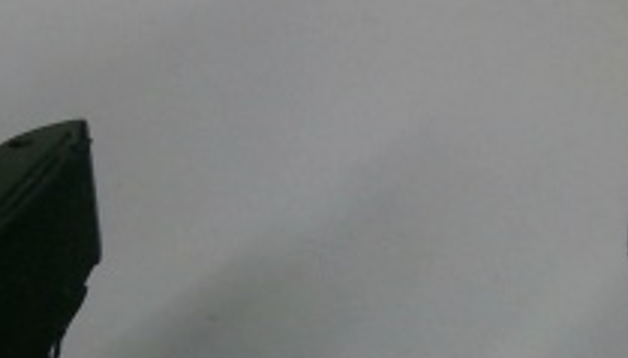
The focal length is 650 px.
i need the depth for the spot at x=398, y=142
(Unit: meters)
0.169 meters
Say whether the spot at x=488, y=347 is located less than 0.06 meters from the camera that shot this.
No
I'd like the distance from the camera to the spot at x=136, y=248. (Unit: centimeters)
14.6 centimeters
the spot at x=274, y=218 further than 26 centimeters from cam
No
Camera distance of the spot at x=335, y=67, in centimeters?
18.0 centimeters
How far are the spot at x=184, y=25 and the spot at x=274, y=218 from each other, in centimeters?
6.5 centimeters
